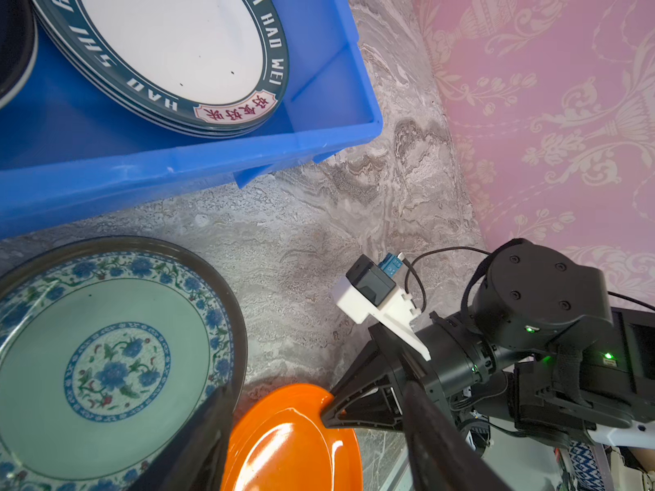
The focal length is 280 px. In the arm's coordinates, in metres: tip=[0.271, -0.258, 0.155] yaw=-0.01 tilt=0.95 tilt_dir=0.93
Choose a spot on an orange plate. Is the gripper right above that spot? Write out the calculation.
Orange plate: pixel (286, 454)
Going straight down, the gripper lands at: (188, 356)
Offset right in the picture ≈ 0.086 m
Offset up in the picture ≈ -0.080 m
Picture right, in the arm's axes = (cos(yaw), sin(yaw)) = (cos(-0.01), sin(-0.01)) = (1.000, -0.010)
Picture up, in the arm's axes = (-sin(yaw), cos(yaw)) = (0.010, 1.000)
Move = offset right · picture right + offset up · picture up = 0.086 · (1.000, -0.010) + (-0.080) · (0.010, 1.000) = (0.085, -0.081) m
Target = tip + move = (0.271, -0.258) + (0.085, -0.081) = (0.356, -0.339) m
Distance to move = √(0.085² + (-0.081)²) = 0.117 m
Lined up (within 0.02 m)? 0.117 ≥ 0.02, so no
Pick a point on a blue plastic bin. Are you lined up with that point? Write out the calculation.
Blue plastic bin: pixel (90, 166)
Going straight down, the gripper lands at: (188, 356)
Offset right in the picture ≈ -0.071 m
Offset up in the picture ≈ 0.077 m
Picture right, in the arm's axes = (cos(yaw), sin(yaw)) = (cos(-0.01), sin(-0.01)) = (1.000, -0.010)
Picture up, in the arm's axes = (-sin(yaw), cos(yaw)) = (0.010, 1.000)
Move = offset right · picture right + offset up · picture up = -0.071 · (1.000, -0.010) + 0.077 · (0.010, 1.000) = (-0.070, 0.078) m
Target = tip + move = (0.271, -0.258) + (-0.070, 0.078) = (0.201, -0.180) m
Distance to move = √((-0.070)² + 0.078²) = 0.105 m
Lined up (within 0.02 m)? 0.105 ≥ 0.02, so no
